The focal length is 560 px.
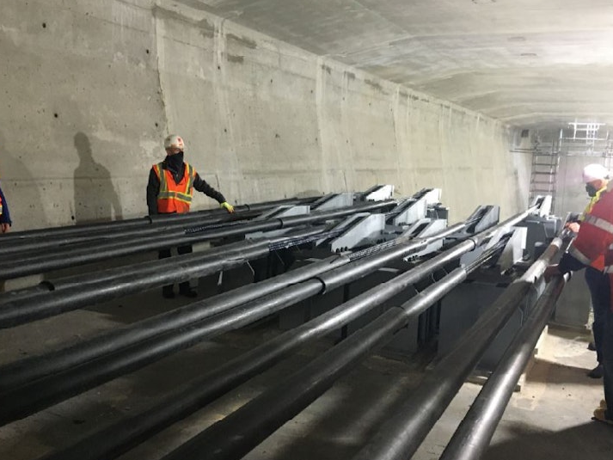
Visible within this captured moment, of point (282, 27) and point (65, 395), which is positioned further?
point (282, 27)

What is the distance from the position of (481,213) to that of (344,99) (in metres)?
4.23

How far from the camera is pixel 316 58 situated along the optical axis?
9110 mm

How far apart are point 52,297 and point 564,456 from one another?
101 inches

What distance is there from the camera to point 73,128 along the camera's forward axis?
5.38 meters

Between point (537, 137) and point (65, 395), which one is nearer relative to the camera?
point (65, 395)

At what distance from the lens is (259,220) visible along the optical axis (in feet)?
15.5

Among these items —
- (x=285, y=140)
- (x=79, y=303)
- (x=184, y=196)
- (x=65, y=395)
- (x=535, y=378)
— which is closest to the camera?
(x=65, y=395)

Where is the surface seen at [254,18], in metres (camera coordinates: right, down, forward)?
(-0.63, -2.59, 6.92)

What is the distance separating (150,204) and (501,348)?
3.26 metres

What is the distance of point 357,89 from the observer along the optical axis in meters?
10.5

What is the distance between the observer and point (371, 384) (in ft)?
11.9

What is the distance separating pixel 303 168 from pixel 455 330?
5.08 m

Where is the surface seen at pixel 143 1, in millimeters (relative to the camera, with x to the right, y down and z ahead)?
(-1754, -2455, 6077)

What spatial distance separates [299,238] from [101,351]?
2.53 metres

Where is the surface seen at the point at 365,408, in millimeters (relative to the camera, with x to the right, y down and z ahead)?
(345, 1040, 3258)

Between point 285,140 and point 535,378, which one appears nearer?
point 535,378

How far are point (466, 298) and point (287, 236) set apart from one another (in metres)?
1.39

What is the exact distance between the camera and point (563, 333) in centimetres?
558

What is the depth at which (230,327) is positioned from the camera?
2427 mm

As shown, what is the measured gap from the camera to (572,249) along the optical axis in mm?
3143

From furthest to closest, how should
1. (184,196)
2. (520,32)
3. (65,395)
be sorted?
(520,32) → (184,196) → (65,395)

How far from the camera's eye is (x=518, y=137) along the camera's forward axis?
851 inches
